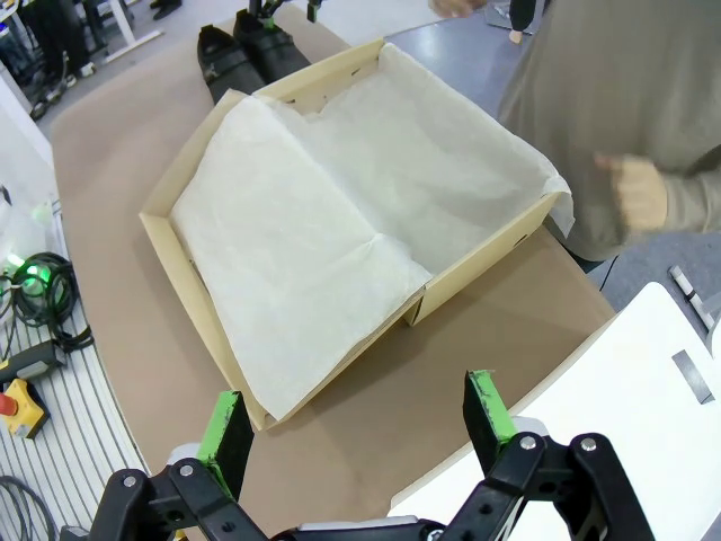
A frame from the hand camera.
Prompt: Point (x=482, y=273) or point (x=207, y=44): which one is farther away from the camera?
Response: Point (x=207, y=44)

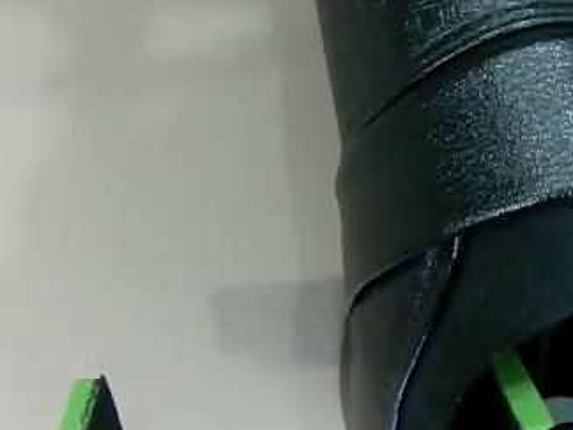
Prompt: Point (x=144, y=174) or point (x=427, y=276): which one is farther away from the camera?
Response: Point (x=144, y=174)

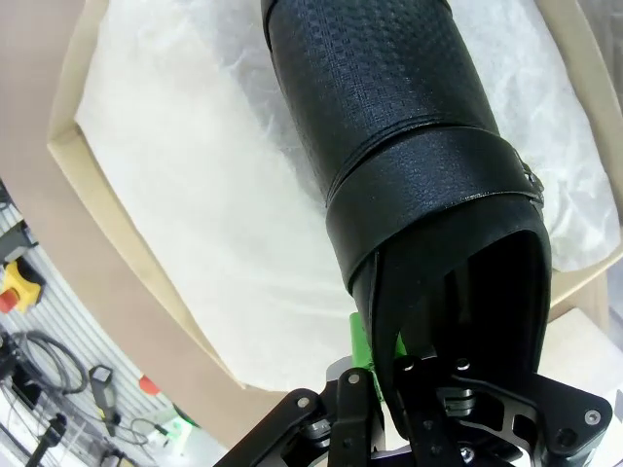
Prompt: Point (x=473, y=244) or point (x=155, y=403): which one is farther away from the camera?
Response: Point (x=155, y=403)

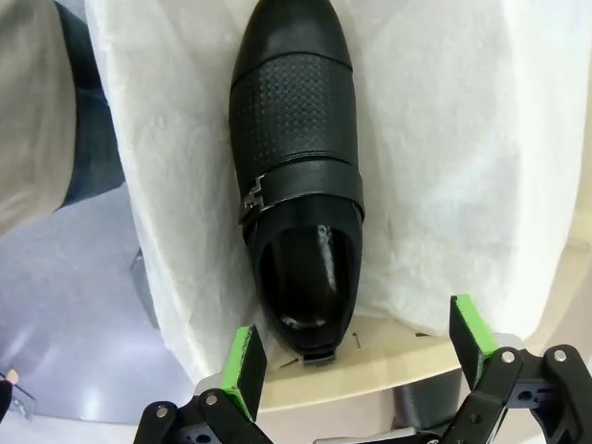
Prompt: Point (x=461, y=26) or point (x=93, y=232): which one is farther away from the camera?
Response: Point (x=93, y=232)

